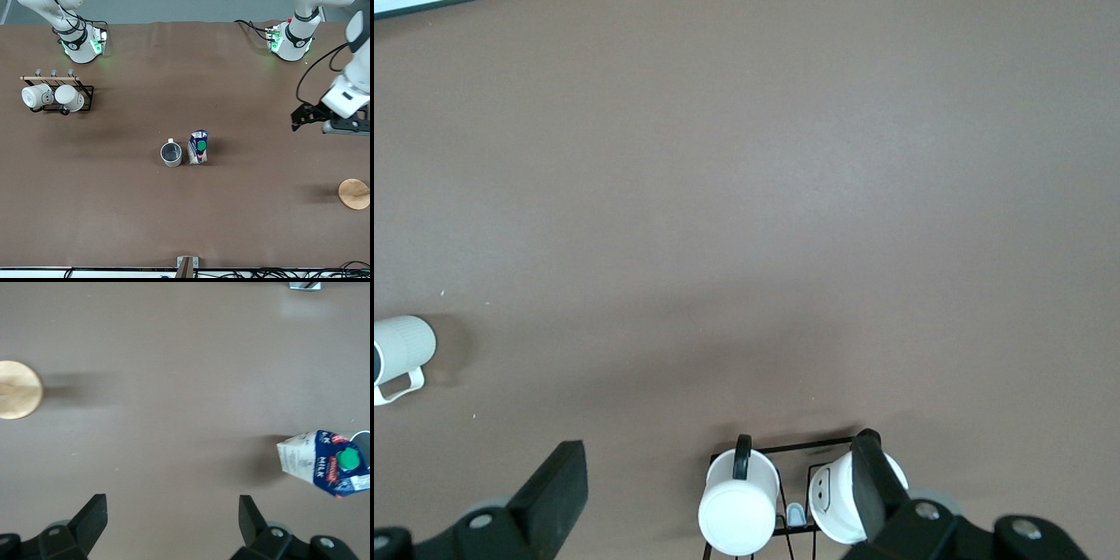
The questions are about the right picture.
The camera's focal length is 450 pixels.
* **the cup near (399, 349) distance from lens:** 0.572 metres.
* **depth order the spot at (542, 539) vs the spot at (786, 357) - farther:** The spot at (786, 357).
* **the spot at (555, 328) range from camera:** 0.628 metres.
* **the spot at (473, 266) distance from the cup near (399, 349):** 0.136 metres.
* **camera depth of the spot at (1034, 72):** 0.554 metres.
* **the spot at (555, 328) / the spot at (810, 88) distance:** 0.470 metres.
